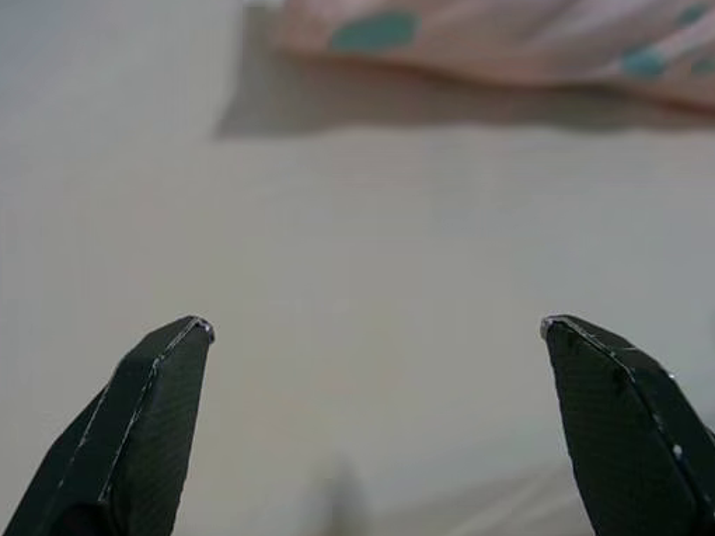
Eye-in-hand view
* **z offset the spot at column 705, row 76 from the spot at column 313, row 351:** 54 millimeters
* **the spot at column 306, row 240 depth:** 295 millimeters
* **farther item, the spot at column 310, row 226 vs the spot at column 157, row 343:** the spot at column 310, row 226
* **depth at the spot at column 432, row 518:** 223 millimeters
* **distance from camera to the spot at column 342, row 3:** 255 millimeters
